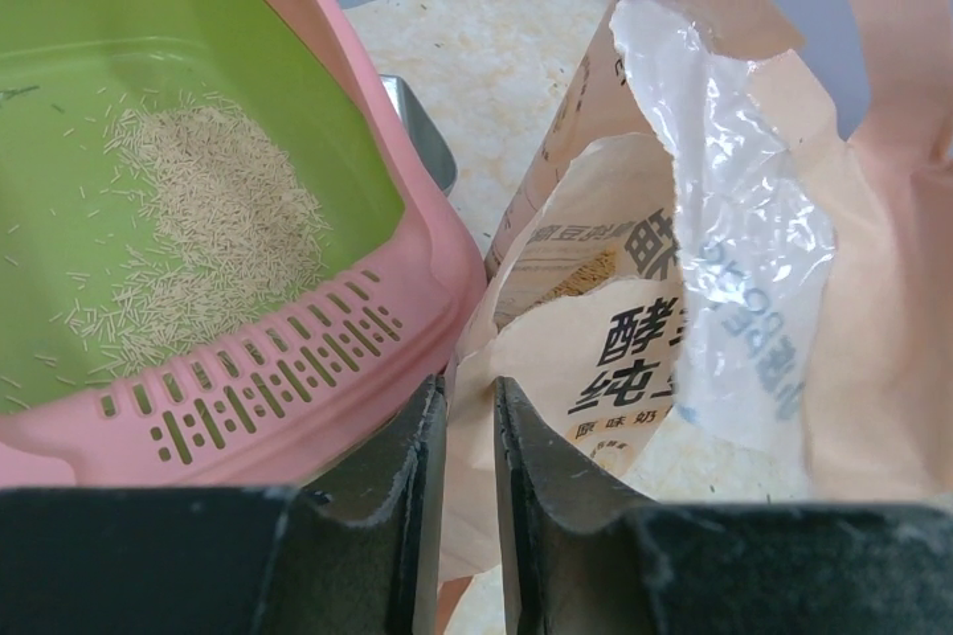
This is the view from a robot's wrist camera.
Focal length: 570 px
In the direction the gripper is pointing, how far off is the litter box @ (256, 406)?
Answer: 4.7 cm along the approach axis.
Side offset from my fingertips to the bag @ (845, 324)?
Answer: It's 10.6 cm right.
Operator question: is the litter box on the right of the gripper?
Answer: nope
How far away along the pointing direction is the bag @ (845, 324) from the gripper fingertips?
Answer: 2.1 cm or so.
